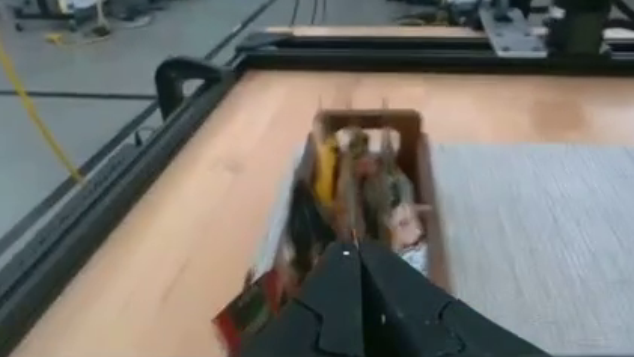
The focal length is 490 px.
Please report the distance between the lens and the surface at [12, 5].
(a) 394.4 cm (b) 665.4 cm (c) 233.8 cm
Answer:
(a) 394.4 cm
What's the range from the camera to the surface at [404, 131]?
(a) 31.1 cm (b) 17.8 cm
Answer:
(a) 31.1 cm
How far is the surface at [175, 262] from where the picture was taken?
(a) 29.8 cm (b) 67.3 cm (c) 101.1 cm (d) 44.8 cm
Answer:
(a) 29.8 cm
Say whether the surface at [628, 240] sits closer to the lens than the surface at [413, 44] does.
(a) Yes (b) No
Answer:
(a) Yes
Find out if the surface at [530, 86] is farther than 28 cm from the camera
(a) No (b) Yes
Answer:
(b) Yes
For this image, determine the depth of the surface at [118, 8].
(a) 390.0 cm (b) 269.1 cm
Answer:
(a) 390.0 cm
